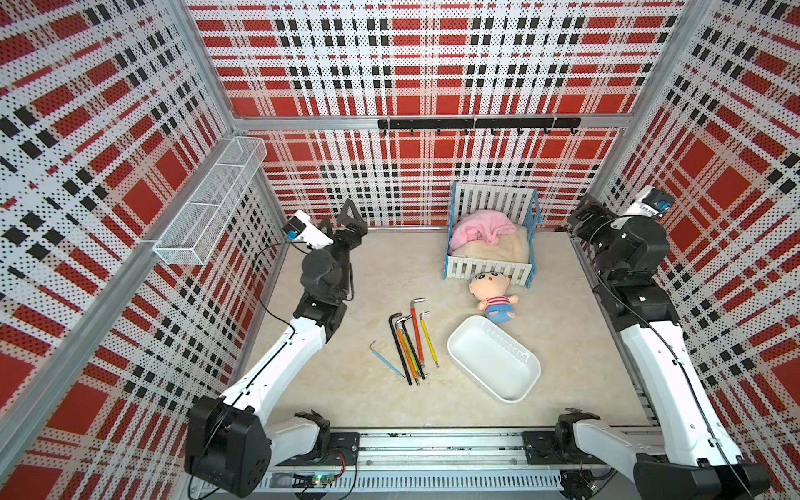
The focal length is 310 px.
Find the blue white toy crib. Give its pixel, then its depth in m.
(490, 234), 1.023 m
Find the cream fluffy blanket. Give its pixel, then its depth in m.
(513, 246), 1.063 m
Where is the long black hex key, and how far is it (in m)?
(390, 319), 0.975 m
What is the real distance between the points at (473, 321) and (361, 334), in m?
0.34
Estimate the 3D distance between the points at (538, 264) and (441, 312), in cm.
35.1
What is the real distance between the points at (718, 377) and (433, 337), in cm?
68.0
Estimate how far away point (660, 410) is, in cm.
42.4
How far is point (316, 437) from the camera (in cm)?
63.3
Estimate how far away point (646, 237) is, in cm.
45.3
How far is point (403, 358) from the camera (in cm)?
89.5
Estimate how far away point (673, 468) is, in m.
0.38
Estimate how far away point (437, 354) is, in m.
0.91
